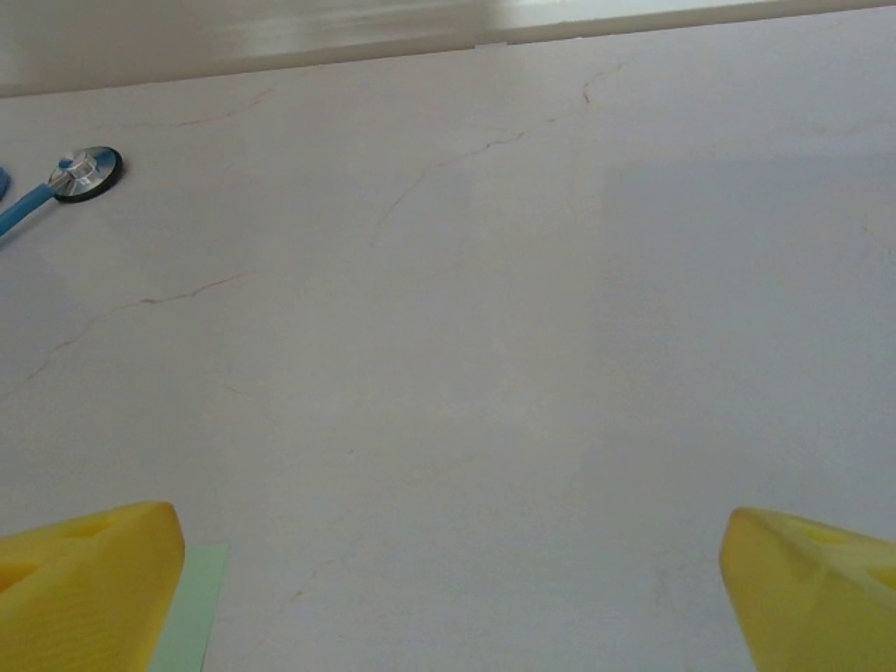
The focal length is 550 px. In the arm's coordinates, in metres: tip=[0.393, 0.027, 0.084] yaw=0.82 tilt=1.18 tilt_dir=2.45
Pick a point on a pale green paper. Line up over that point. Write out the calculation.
Pale green paper: pixel (178, 651)
Spot straight below the gripper: (489, 630)
Error right in the image ≈ -0.089 m
Error up in the image ≈ -0.004 m
Image right, in the arm's axes = (cos(yaw), sin(yaw)) = (cos(0.82), sin(0.82)) = (0.682, 0.731)
Image up, in the arm's axes = (-sin(yaw), cos(yaw)) = (-0.731, 0.682)
Move = error right × image right + error up × image up = -0.089 × (0.682, 0.731) + (-0.004) × (-0.731, 0.682) = (-0.058, -0.068) m
New position = tip + move = (0.393, 0.027) + (-0.058, -0.068) = (0.335, -0.041) m
Distance to move = √((-0.058)² + (-0.068)²) = 0.089 m
Lined up to begin with (within 0.02 m)? 0.089 ≥ 0.02, so no
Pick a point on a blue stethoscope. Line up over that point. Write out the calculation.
Blue stethoscope: pixel (86, 174)
Spot straight below the gripper: (489, 630)
Error right in the image ≈ -0.233 m
Error up in the image ≈ 0.249 m
Image right, in the arm's axes = (cos(yaw), sin(yaw)) = (cos(0.82), sin(0.82)) = (0.682, 0.731)
Image up, in the arm's axes = (-sin(yaw), cos(yaw)) = (-0.731, 0.682)
Move = error right × image right + error up × image up = -0.233 × (0.682, 0.731) + 0.249 × (-0.731, 0.682) = (-0.341, -0.001) m
New position = tip + move = (0.393, 0.027) + (-0.341, -0.001) = (0.052, 0.026) m
Distance to move = √((-0.341)² + (-0.001)²) = 0.341 m
Lined up to begin with (within 0.02 m)? 0.341 ≥ 0.02, so no
